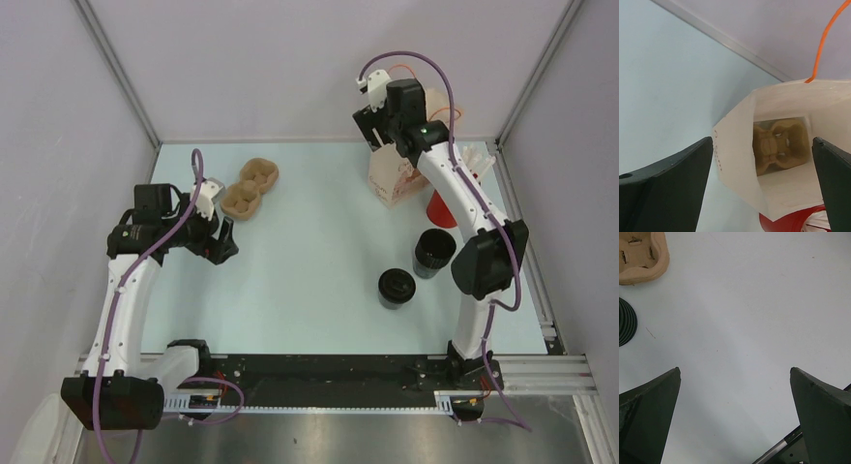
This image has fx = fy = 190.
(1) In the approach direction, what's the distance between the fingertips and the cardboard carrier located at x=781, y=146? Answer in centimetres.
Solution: 14 centimeters.
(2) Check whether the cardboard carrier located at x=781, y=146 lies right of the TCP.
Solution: Yes.
